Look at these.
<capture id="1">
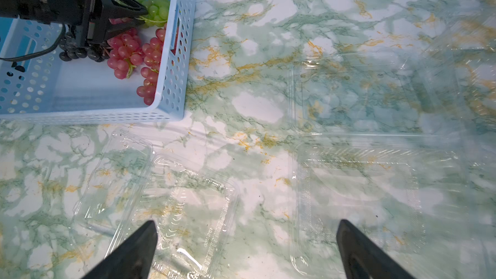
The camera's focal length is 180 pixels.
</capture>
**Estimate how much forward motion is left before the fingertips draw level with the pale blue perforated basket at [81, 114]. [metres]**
0.189 metres from the fingertips.

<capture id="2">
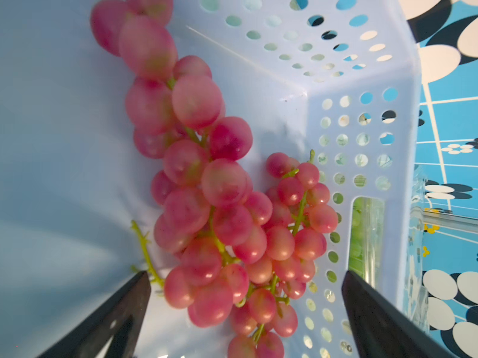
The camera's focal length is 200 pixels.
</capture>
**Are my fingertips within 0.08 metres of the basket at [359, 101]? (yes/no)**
no

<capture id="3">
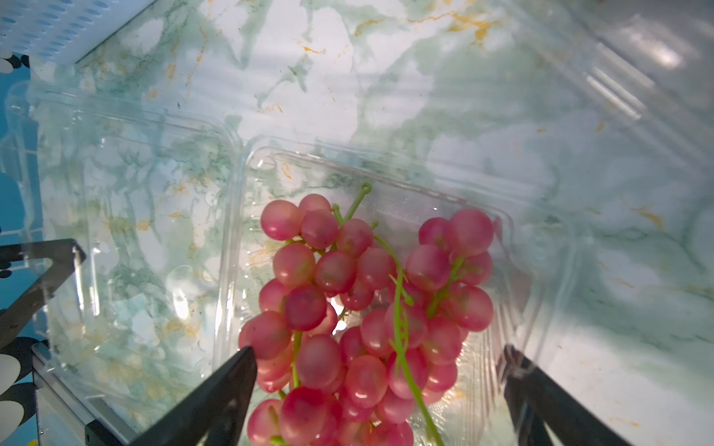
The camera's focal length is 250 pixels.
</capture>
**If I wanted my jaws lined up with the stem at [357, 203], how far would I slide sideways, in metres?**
That's 0.009 metres to the left.

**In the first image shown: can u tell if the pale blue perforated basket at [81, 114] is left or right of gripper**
The pale blue perforated basket at [81, 114]? left.

